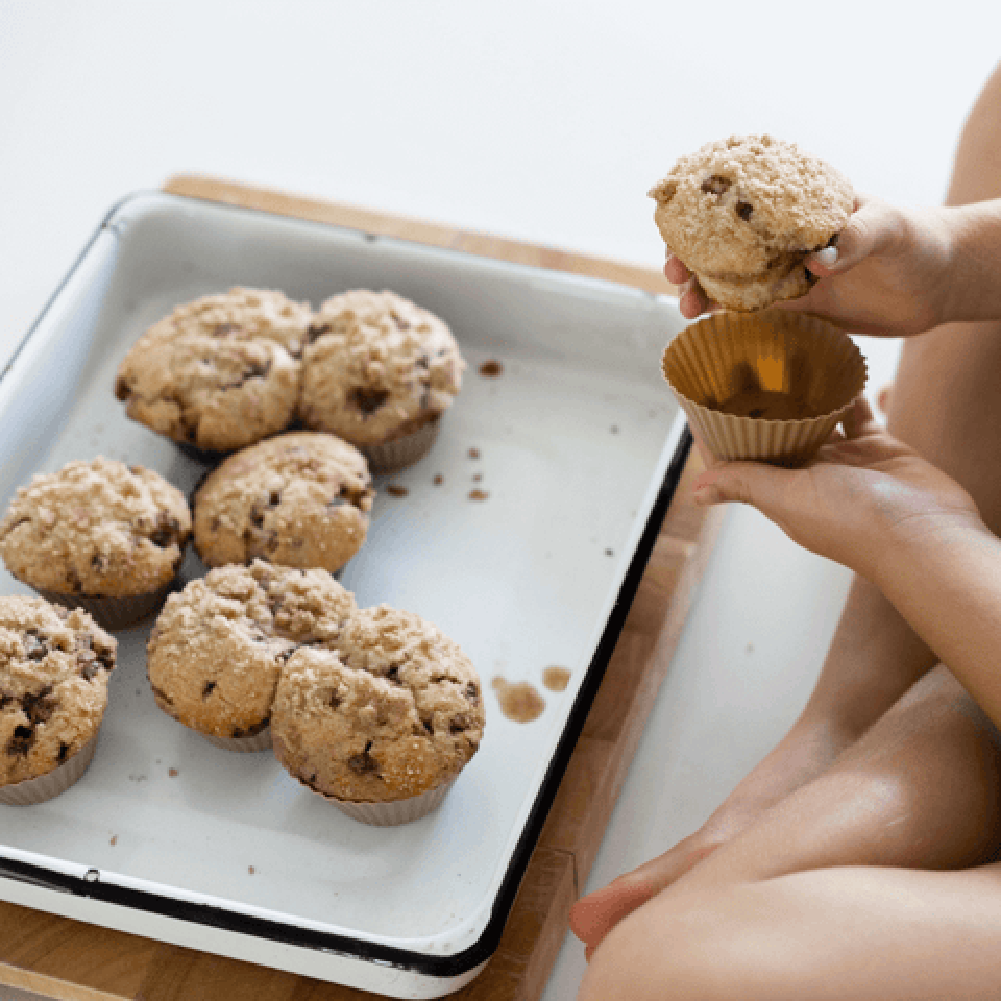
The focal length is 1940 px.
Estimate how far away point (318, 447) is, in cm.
74.4
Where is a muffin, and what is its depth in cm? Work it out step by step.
Position in the image: (380, 716)
Endpoints: (303, 783), (459, 649)
Size in pixels = sqrt((459 - 303)**2 + (783 - 649)**2) = 206 px
True size ~ 7.0 cm
Depth = focal length * true size / size in pixels = 1940 * 7.0 / 206 = 65.9 cm
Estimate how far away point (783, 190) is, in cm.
60.7
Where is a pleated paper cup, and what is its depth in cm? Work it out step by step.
Position in the image: (764, 382)
Endpoints: (664, 376), (864, 388)
Size in pixels = sqrt((864 - 664)**2 + (388 - 376)**2) = 200 px
True size ~ 7.2 cm
Depth = focal length * true size / size in pixels = 1940 * 7.2 / 200 = 69.8 cm
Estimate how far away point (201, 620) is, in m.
0.69
